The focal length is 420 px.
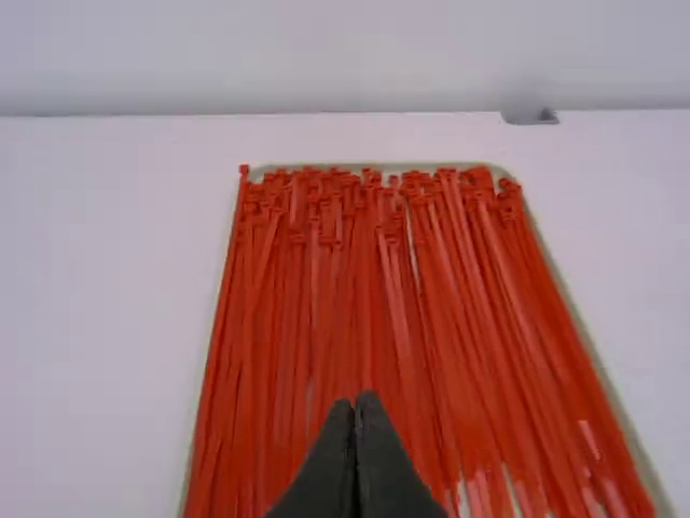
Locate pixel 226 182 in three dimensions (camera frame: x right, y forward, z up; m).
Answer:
(-0.123, 0.406, 0.077)

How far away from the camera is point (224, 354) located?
0.279m

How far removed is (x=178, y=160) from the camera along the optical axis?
42.8 cm

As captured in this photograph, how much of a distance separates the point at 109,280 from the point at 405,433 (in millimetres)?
249

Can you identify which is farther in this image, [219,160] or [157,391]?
[219,160]

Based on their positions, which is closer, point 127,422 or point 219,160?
point 127,422

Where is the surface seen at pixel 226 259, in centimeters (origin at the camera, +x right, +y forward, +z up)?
(-9.9, 32.8, 0.3)

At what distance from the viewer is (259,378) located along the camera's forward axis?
270mm

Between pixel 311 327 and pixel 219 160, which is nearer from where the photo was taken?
pixel 311 327

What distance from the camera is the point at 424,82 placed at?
1.654 ft

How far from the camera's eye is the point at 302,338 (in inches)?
11.40

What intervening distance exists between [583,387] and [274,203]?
27.8 centimetres

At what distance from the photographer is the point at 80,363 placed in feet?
0.913

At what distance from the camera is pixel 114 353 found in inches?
11.17

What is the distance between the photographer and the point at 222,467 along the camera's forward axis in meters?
0.234

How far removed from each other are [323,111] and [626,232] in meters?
0.357

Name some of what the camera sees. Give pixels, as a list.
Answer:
- loose red ties [377,281]

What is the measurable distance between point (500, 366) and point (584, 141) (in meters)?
0.327
